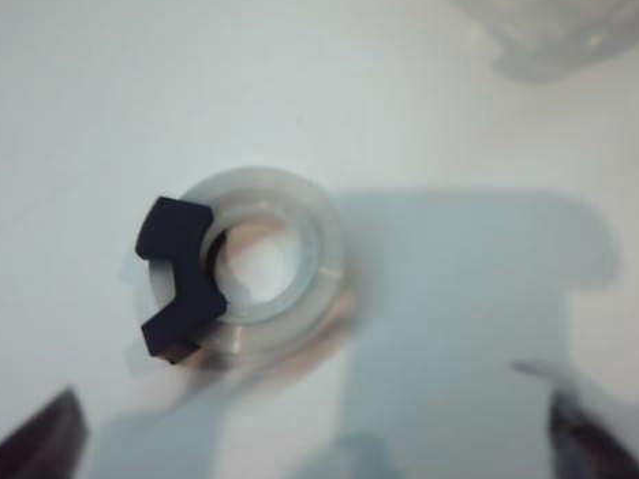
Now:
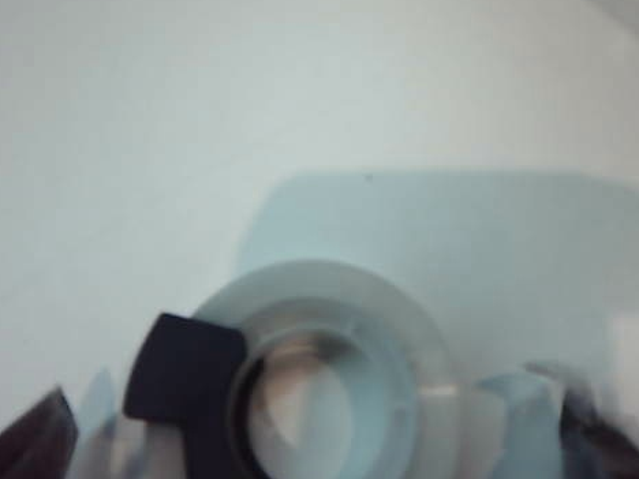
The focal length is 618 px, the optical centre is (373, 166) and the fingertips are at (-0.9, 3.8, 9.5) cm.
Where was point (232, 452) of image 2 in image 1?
[204, 275]
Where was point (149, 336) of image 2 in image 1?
[152, 210]
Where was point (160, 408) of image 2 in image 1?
[158, 249]
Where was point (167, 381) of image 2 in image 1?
[163, 235]
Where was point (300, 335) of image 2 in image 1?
[248, 212]
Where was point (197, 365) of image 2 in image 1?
[182, 226]
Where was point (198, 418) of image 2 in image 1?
[182, 255]
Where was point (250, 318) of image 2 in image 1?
[216, 200]
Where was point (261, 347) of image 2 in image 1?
[223, 220]
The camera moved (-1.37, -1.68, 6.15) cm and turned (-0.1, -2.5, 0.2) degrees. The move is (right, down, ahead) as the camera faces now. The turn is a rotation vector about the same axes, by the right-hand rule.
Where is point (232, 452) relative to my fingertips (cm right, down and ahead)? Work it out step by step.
Match in image 1: (204, 275)
Lens distortion: small
Without the rotation = (204, 275) rotated by (0.1, 2.5, -0.2) degrees = (233, 273)
Parallax in y = 273 − 452 = -179 px
Pixels from centre = 273 − 166 = 107 px
Depth = (focal length × move down − pixels from centre × move ahead) ÷ parallax = (618 × (-1.68) − 107 × 6.15) ÷ (-179) = (-1038.24 − 658.05) ÷ (-179) = -1696.29 ÷ (-179) = 9.5 cm
Right of the camera = (x − centre x) × depth ÷ focal length = (232 − 373) × 9.5 ÷ 618 = -2.2 cm
Down from the camera = (y − centre y) × depth ÷ focal length = (452 − 166) × 9.5 ÷ 618 = 4.4 cm
From the fingertips = (right, down, depth) − fingertips = (-2.2, 4.4, 9.5) − (-0.9, 3.8, 9.5) = (-1.3, 0.6, 0.0) cm
Is that point where the fingertips would close? yes
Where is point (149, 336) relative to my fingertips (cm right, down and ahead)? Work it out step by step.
Match in image 1: (152, 210)
Lens distortion: small
Without the rotation = (152, 210) rotated by (0.1, 2.5, -0.2) degrees = (182, 209)
Parallax in y = 209 − 336 = -127 px
Pixels from centre = 209 − 166 = 43 px
Depth = (focal length × move down − pixels from centre × move ahead) ÷ parallax = (618 × (-1.68) − 43 × 6.15) ÷ (-127) = (-1038.24 − 264.45) ÷ (-127) = -1302.69 ÷ (-127) = 10.3 cm
Right of the camera = (x − centre x) × depth ÷ focal length = (149 − 373) × 10.3 ÷ 618 = -3.7 cm
Down from the camera = (y − centre y) × depth ÷ focal length = (336 − 166) × 10.3 ÷ 618 = 2.8 cm
From the fingertips = (right, down, depth) − fingertips = (-3.7, 2.8, 10.3) − (-0.9, 3.8, 9.5) = (-2.8, -1.0, 0.8) cm
Is that point where the fingertips would close? maybe
